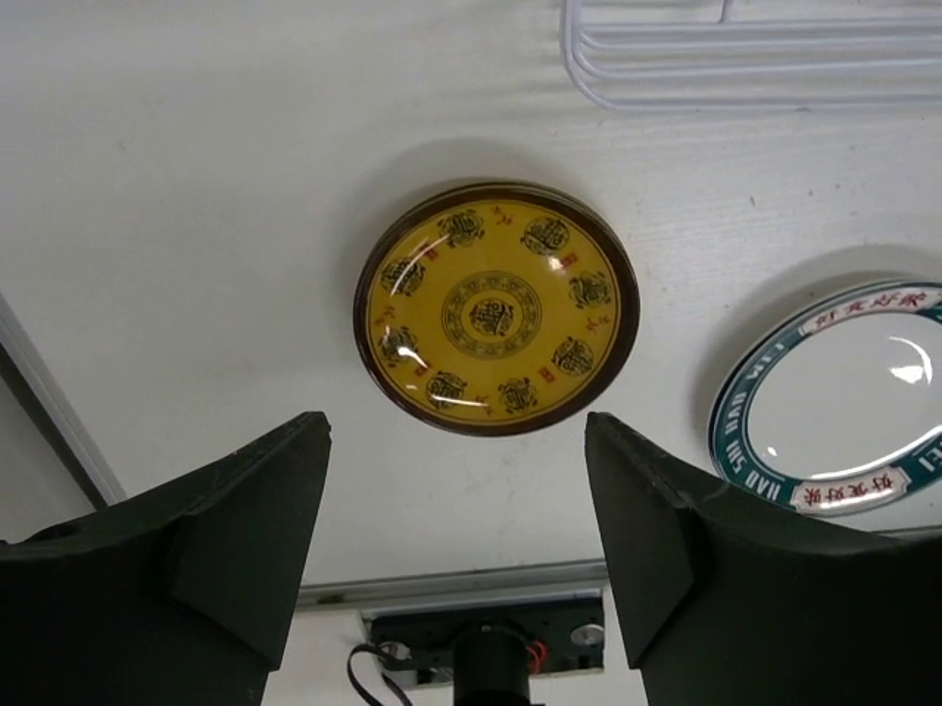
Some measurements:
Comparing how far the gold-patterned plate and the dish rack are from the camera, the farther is the gold-patterned plate.
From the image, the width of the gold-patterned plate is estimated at 14.9 centimetres.
